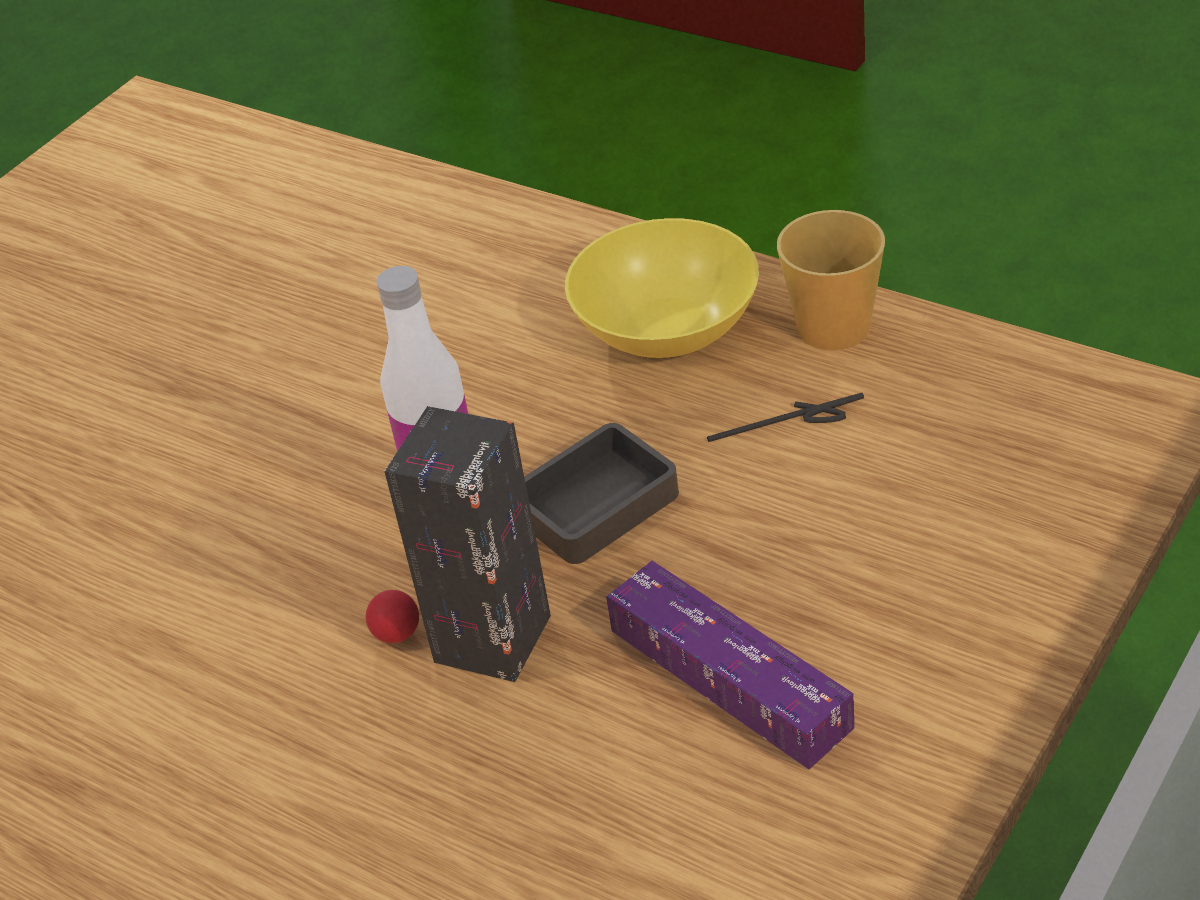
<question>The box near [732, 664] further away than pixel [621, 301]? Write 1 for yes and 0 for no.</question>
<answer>0</answer>
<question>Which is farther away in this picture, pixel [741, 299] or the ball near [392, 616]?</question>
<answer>Pixel [741, 299].</answer>
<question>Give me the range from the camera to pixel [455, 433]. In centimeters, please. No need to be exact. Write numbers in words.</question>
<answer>One hundred thirty-one centimetres.</answer>
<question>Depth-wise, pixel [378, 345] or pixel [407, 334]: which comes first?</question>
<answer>Pixel [407, 334].</answer>
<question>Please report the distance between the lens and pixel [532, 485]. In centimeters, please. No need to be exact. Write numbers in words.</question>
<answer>One hundred fifty-two centimetres.</answer>
